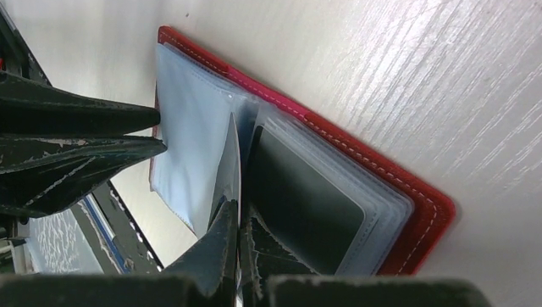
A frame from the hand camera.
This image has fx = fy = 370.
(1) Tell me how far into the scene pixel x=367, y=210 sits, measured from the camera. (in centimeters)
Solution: 11.1 centimeters, roughly.
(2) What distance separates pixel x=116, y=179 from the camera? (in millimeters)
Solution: That's 288 millimeters.
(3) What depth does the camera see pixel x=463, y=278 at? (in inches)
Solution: Close to 4.4 inches.
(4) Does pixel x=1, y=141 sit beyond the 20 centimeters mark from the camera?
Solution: no
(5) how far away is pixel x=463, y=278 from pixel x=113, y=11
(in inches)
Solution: About 9.2 inches, straight-line.
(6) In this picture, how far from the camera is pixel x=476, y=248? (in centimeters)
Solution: Approximately 10.6 centimeters.
